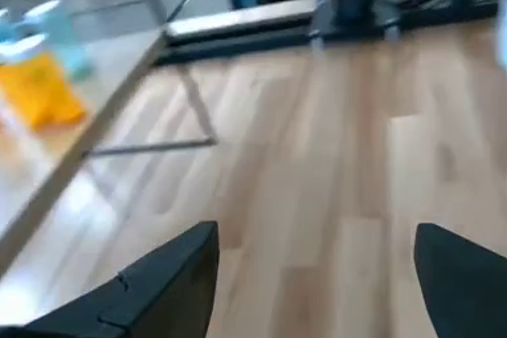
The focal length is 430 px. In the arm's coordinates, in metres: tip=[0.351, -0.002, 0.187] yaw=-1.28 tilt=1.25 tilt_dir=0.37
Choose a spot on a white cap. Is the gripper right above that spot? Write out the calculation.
White cap: at (20, 51)
Where the gripper would land: below the picture
Offset right in the picture ≈ -0.200 m
Offset up in the picture ≈ 0.210 m
Picture right, in the arm's axes = (cos(yaw), sin(yaw)) = (cos(-1.28), sin(-1.28)) = (0.287, -0.958)
Picture up, in the arm's axes = (-sin(yaw), cos(yaw)) = (0.958, 0.287)
Move = offset right × picture right + offset up × picture up = -0.200 × (0.287, -0.958) + 0.210 × (0.958, 0.287) = (0.144, 0.252) m
Goal = tip + move = (0.351, -0.002) + (0.144, 0.252) = (0.495, 0.250) m
Distance to move = √(0.144² + 0.252²) = 0.290 m
Lined up (within 0.02 m)? 0.290 ≥ 0.02, so no
